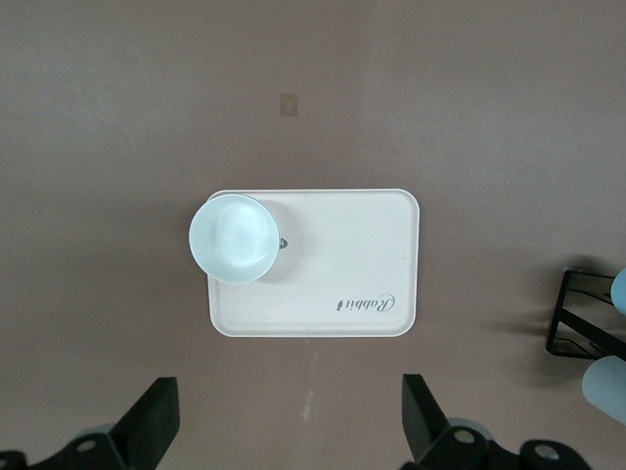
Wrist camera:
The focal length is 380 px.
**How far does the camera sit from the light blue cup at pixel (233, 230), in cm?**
53.4 centimetres.

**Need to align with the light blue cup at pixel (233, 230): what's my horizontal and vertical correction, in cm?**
Left by 10.7 centimetres and up by 4.2 centimetres.

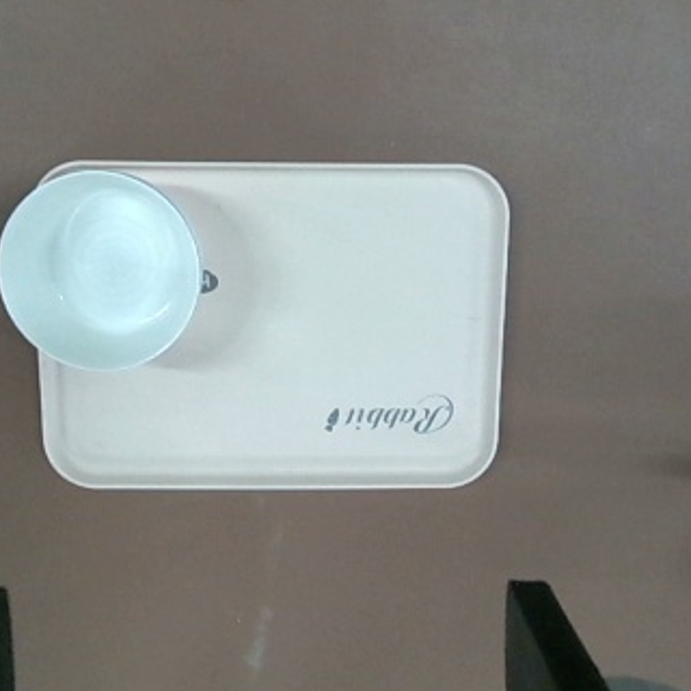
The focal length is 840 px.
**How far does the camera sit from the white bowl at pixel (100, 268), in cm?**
53.0 centimetres.

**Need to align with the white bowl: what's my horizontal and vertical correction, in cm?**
Left by 12.7 centimetres and up by 3.9 centimetres.

